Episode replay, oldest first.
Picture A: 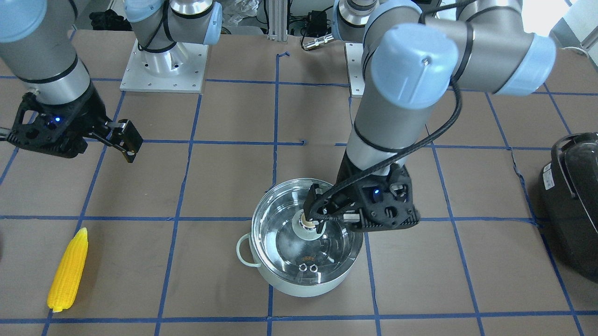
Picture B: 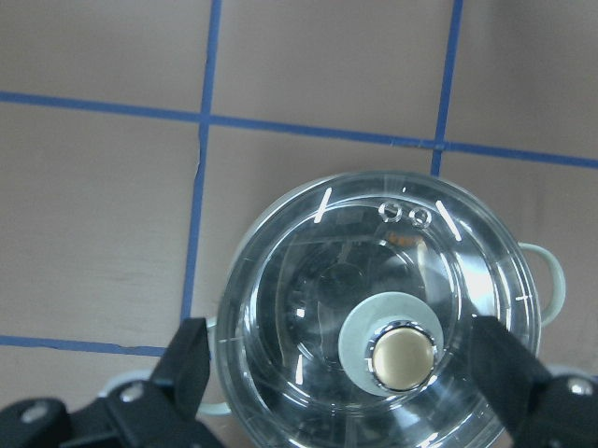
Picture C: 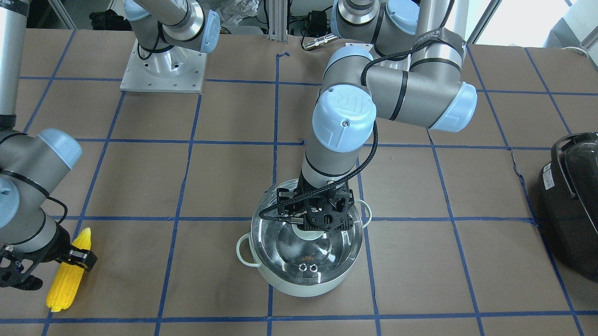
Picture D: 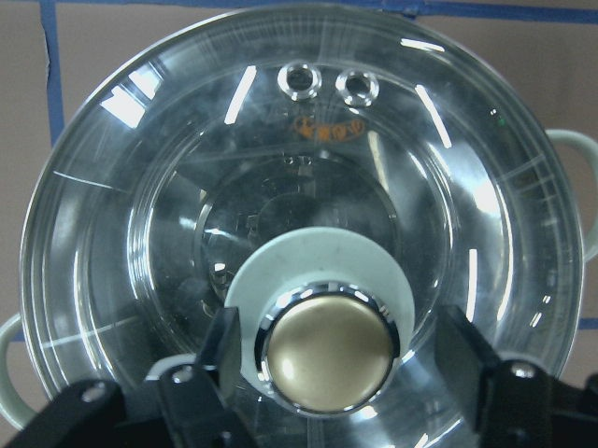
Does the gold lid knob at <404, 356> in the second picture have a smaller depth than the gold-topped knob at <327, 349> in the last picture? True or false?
False.
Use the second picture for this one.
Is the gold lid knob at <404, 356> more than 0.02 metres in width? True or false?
True.
